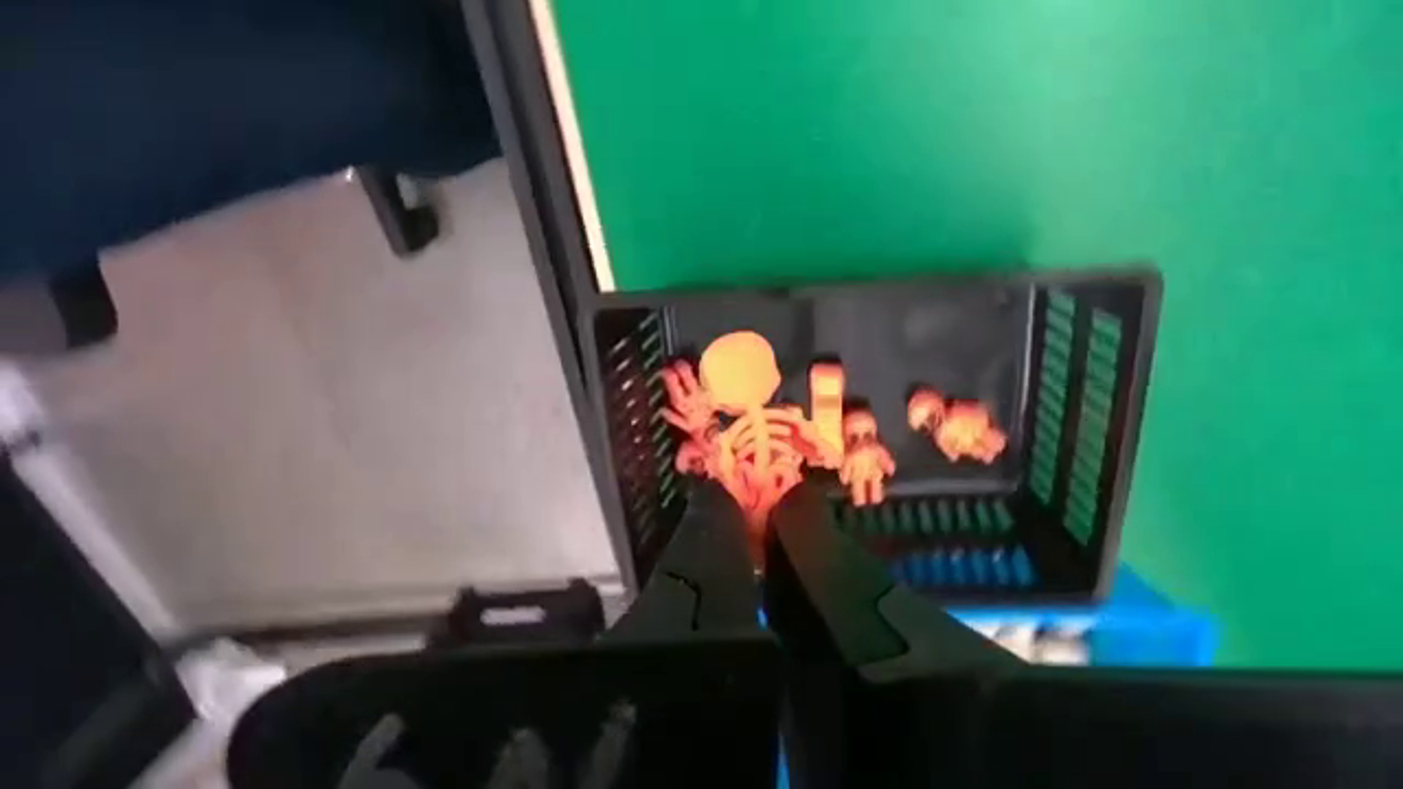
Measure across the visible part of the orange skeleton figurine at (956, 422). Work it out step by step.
Physical span ~ 3.6 cm
Opposite edges: (917, 390), (996, 456)
Span in the image = sqrt((996 - 917)**2 + (456 - 390)**2) = 103 px
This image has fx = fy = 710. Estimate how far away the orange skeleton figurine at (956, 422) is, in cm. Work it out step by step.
Distance = focal length * physical span / span in the image = 710 * 3.6 / 103 = 24.8 cm
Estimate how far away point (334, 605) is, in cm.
121.3
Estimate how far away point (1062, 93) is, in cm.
21.5
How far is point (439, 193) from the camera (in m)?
0.910
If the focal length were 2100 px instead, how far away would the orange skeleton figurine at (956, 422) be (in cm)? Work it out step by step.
Distance = focal length * physical span / span in the image = 2100 * 3.6 / 103 = 73.4 cm
